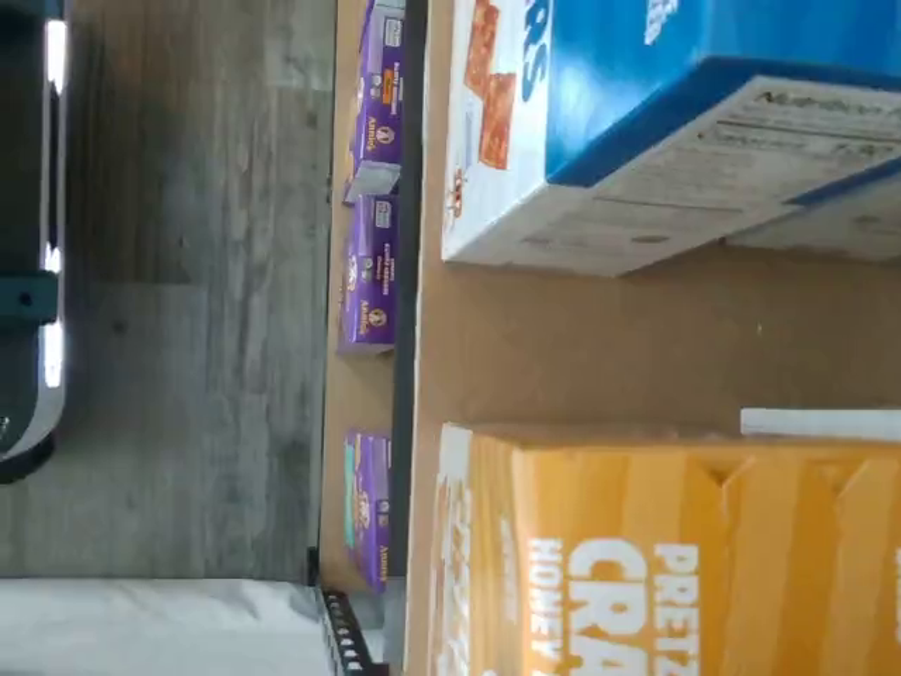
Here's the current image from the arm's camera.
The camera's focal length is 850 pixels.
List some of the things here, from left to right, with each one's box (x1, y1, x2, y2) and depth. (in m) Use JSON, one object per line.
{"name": "purple box", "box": [341, 196, 398, 352], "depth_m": 0.778}
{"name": "purple box", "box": [345, 3, 404, 204], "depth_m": 0.788}
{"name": "purple box", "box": [346, 432, 391, 593], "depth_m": 0.781}
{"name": "blue snack box", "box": [443, 0, 901, 276], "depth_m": 0.168}

